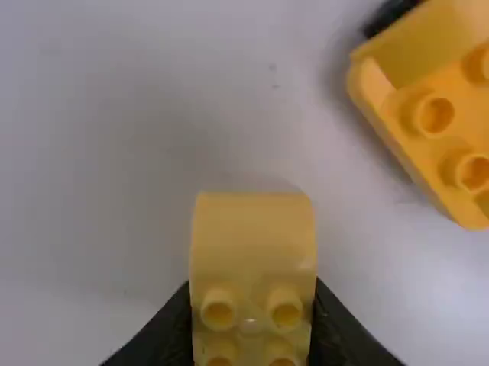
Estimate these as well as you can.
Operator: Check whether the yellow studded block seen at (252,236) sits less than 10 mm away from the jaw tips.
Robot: No
